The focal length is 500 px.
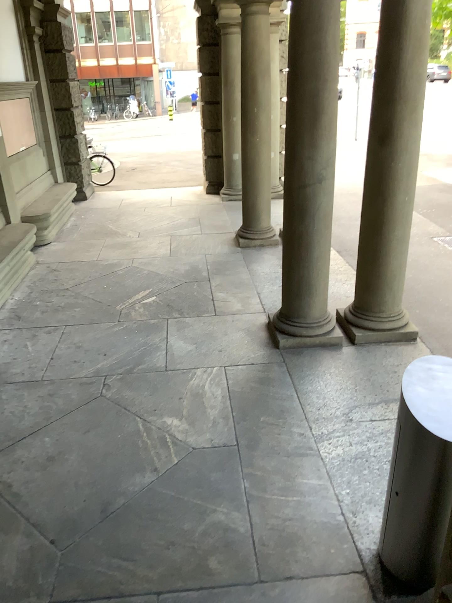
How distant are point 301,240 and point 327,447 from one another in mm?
1701

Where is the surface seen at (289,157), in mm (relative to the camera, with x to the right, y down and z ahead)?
(508, -1079, 3945)

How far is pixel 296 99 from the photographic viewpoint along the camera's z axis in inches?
149

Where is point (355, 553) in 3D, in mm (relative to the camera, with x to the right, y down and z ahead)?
(652, 1292, 2504)

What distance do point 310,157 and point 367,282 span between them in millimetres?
1229

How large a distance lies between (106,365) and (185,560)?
2.09 metres

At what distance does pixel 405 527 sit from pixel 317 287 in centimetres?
242

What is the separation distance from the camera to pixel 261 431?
3406mm

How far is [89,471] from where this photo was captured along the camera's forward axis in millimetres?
3080

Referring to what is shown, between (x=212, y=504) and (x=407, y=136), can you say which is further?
(x=407, y=136)

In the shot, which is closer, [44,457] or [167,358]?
[44,457]

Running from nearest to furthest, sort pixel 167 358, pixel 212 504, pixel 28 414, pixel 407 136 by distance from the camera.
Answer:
1. pixel 212 504
2. pixel 28 414
3. pixel 407 136
4. pixel 167 358

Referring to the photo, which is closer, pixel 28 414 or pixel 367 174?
pixel 28 414

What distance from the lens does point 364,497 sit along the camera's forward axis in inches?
112

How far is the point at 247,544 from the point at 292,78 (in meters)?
3.18

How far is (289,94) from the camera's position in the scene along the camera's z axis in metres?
3.86

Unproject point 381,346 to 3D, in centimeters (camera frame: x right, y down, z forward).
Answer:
(139, 46, 447)

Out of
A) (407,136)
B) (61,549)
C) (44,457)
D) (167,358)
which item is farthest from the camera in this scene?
(167,358)

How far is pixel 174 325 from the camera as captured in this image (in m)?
4.91

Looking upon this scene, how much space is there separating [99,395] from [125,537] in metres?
1.38

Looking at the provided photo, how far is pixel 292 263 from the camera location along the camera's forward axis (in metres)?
4.27

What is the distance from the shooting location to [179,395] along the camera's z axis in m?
3.83

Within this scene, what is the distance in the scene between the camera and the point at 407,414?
2.09m
